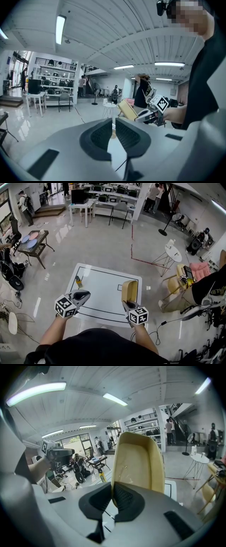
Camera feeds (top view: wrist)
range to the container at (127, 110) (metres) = 0.3
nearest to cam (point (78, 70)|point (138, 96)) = point (138, 96)
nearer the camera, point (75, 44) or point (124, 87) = point (75, 44)
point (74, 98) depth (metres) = 2.8
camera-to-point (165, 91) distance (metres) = 4.0
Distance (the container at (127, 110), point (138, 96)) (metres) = 1.2
